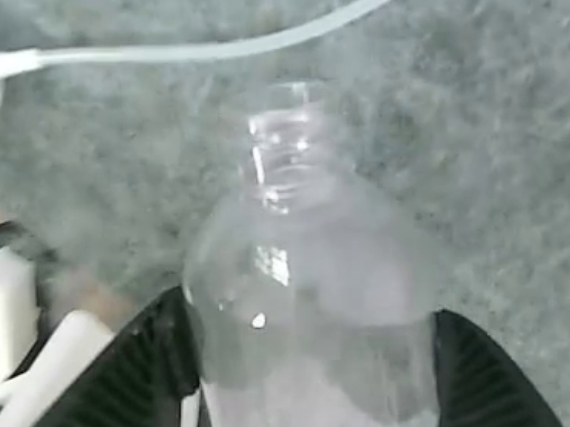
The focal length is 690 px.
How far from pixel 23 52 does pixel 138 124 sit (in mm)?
29

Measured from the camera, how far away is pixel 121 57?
0.161 meters

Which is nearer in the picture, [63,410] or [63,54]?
[63,410]

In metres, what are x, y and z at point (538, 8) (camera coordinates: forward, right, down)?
(0.142, 0.053, -0.043)

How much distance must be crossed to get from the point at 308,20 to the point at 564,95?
59 mm

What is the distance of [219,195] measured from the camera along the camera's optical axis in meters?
0.173

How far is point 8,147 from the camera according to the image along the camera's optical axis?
17.6 centimetres

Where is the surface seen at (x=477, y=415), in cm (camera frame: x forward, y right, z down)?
(10.2, 2.9, 3.0)

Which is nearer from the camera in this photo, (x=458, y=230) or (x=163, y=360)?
(x=163, y=360)

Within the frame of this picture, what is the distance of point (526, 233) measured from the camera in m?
0.167

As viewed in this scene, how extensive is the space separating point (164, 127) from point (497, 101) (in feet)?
0.255

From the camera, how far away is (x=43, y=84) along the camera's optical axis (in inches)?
6.57

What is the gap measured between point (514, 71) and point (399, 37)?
0.026m

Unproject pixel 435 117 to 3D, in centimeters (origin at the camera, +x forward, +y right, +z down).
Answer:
(15.6, 3.5, -2.2)

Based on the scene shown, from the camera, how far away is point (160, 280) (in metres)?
0.188

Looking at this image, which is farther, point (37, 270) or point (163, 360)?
point (37, 270)

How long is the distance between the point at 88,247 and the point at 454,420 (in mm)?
117

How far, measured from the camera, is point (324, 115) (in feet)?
0.516

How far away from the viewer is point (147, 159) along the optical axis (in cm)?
17.2

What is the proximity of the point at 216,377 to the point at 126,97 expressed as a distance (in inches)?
2.71

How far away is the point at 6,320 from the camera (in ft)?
0.608
